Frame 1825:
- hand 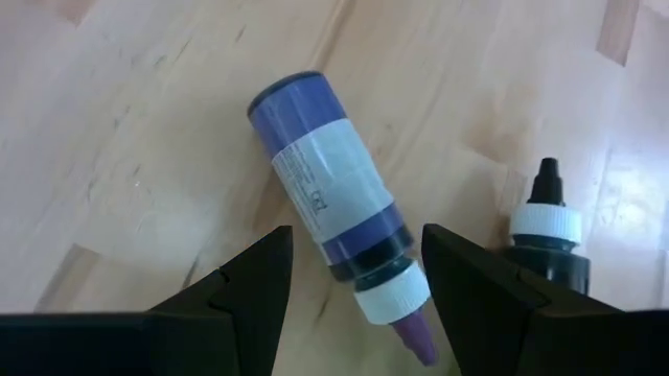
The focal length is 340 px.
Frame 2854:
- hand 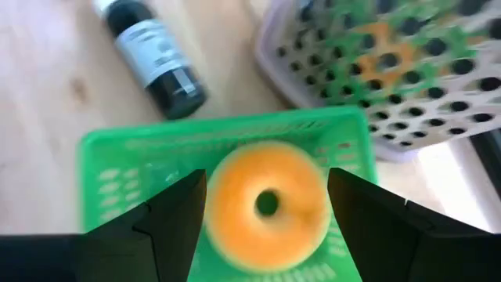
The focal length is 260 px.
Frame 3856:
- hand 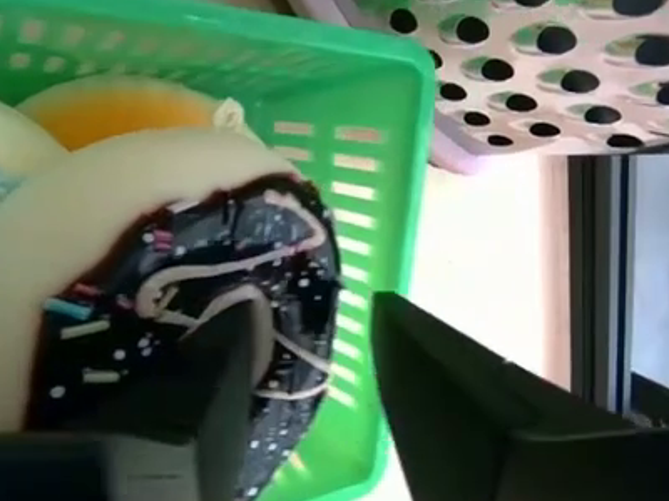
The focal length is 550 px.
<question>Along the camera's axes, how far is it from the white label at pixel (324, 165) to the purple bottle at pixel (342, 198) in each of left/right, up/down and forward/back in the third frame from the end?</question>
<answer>right by 0.6 cm, then down by 1.2 cm, then back by 0.1 cm</answer>
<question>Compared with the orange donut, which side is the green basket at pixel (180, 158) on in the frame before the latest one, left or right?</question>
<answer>left</answer>
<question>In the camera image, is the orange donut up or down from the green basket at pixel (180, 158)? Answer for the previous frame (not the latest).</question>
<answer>down</answer>
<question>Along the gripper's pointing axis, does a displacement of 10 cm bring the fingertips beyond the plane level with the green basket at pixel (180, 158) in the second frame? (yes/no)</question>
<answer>yes</answer>
